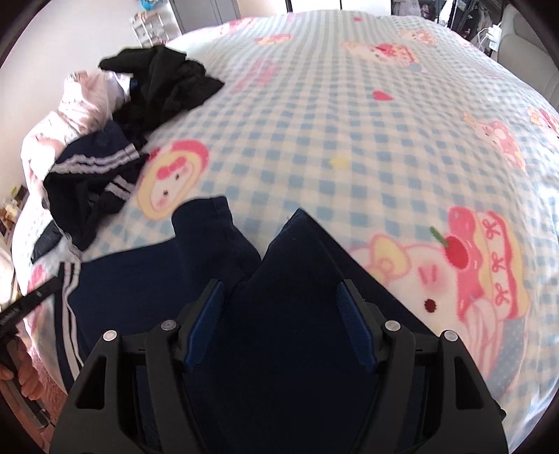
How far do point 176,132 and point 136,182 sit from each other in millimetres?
104

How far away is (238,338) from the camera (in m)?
0.122

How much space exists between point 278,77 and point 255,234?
0.333 m

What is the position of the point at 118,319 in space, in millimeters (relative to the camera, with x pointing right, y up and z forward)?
(-137, -80, 134)

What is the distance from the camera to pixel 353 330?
0.081 m

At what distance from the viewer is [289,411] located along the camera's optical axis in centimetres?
10.0

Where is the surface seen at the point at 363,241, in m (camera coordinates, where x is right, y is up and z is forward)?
(0.065, -0.011, 0.155)

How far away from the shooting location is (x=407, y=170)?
0.605 ft

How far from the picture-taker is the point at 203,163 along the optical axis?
9.11 inches

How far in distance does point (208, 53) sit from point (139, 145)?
496 millimetres

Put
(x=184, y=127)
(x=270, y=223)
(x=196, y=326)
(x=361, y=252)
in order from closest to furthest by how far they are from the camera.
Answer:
(x=196, y=326)
(x=361, y=252)
(x=270, y=223)
(x=184, y=127)

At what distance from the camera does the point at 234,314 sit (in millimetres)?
122

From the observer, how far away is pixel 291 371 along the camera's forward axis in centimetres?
11.5

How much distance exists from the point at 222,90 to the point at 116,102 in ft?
0.687

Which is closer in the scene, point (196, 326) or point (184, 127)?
point (196, 326)

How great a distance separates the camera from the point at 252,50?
0.444 m

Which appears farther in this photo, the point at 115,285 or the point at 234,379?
the point at 115,285

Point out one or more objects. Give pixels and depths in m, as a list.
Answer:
- cartoon blanket (349, 122): 0.232 m
